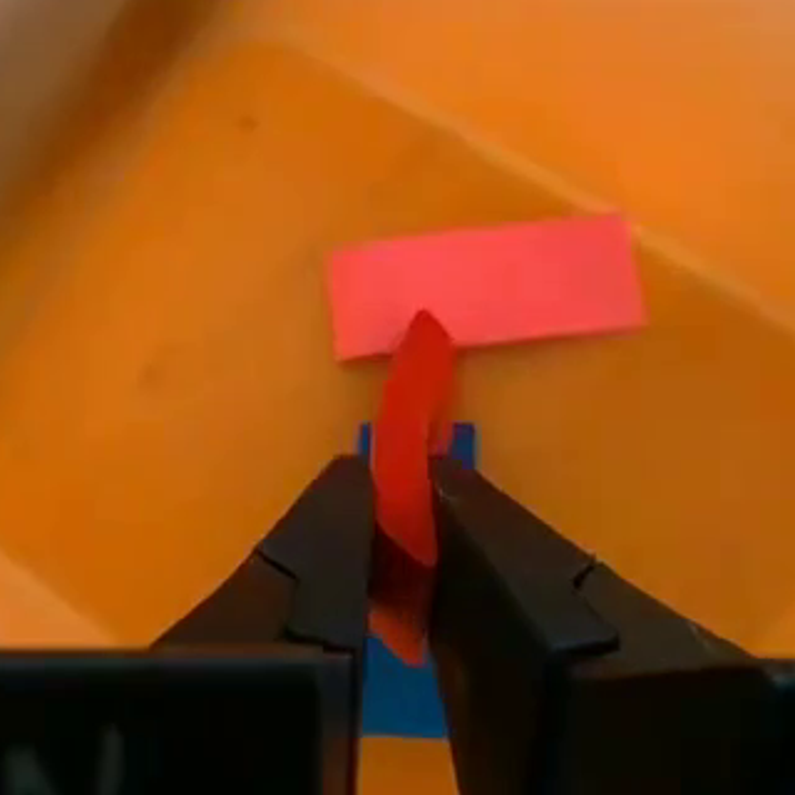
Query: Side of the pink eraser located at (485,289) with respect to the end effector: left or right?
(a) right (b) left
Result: a
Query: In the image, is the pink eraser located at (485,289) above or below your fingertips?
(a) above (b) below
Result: a
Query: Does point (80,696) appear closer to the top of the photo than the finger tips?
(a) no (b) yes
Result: a
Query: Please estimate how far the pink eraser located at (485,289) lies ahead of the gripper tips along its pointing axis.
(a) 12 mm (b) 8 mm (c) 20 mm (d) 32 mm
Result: d
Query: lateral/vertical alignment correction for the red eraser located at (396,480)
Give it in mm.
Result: 2 mm to the left, 7 mm up
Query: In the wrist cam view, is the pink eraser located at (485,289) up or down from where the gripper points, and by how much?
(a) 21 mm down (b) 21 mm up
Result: b
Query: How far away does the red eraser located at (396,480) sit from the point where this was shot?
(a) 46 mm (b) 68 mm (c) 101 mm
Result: c
